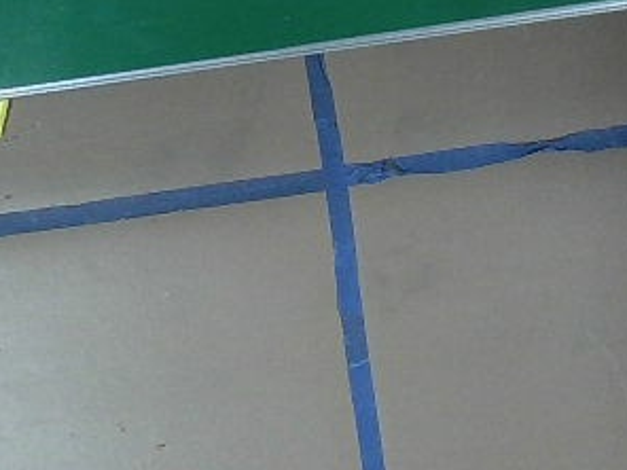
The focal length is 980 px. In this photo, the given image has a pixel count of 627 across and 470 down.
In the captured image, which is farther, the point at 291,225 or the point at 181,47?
the point at 291,225

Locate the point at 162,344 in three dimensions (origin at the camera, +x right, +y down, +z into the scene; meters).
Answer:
(-0.070, 0.050, 0.449)

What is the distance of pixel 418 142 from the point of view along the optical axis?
0.455 m

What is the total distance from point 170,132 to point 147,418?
0.133 meters

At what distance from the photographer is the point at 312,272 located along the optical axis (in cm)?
45.3

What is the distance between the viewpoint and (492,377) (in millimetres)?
463

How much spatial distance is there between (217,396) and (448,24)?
198 millimetres

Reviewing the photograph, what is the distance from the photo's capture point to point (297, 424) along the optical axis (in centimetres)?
45.6

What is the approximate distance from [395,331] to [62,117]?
18.2 centimetres

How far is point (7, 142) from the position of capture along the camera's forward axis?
0.438 m

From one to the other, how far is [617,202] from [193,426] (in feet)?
0.721

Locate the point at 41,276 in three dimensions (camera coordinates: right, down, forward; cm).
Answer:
(-12.5, 1.9, 44.3)

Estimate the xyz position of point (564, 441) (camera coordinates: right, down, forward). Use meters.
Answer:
(0.114, 0.095, 0.467)

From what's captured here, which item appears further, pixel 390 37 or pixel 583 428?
pixel 583 428

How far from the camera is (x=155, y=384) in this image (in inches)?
17.70

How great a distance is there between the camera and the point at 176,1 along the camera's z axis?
36.3cm

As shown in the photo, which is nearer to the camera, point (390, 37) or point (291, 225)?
point (390, 37)

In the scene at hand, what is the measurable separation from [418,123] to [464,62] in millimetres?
35

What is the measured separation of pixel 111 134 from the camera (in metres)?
0.443

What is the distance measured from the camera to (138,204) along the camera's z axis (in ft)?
1.460

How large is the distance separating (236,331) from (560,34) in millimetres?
200
